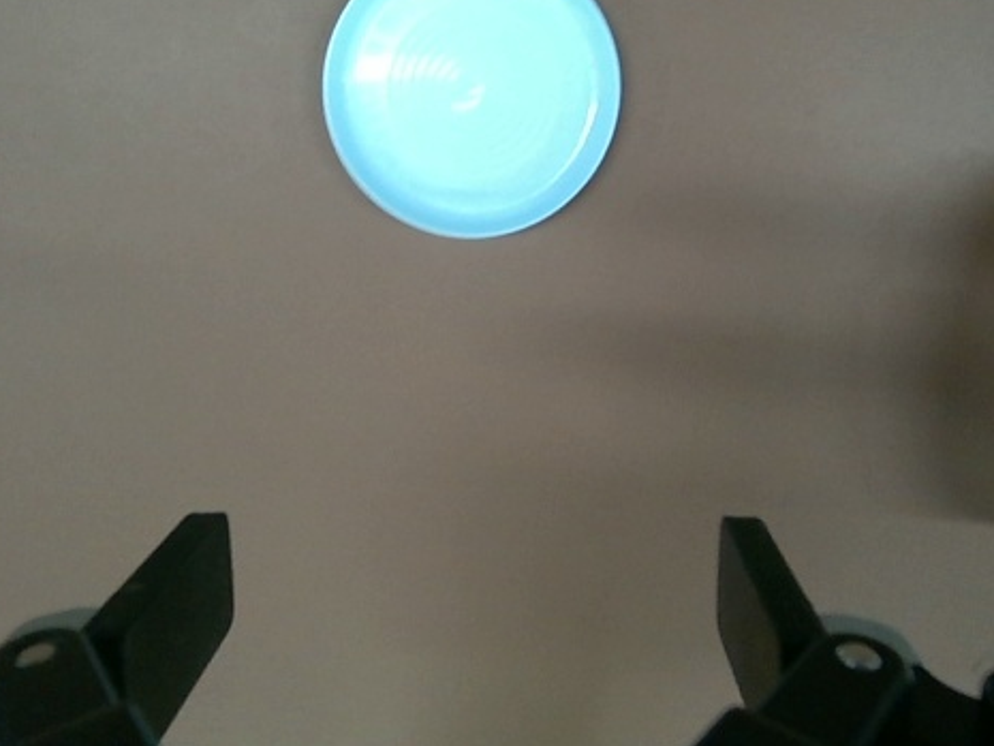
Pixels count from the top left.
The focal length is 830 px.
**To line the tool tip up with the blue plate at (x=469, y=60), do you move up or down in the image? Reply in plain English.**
Up, in its own frame.

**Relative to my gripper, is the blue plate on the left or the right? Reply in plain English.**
For the blue plate, it's left.

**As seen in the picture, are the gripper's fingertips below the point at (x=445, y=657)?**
No.

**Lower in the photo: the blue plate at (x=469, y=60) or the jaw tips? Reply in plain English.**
The jaw tips are lower in the photo.

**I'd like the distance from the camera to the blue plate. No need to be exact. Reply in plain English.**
That's 53cm.

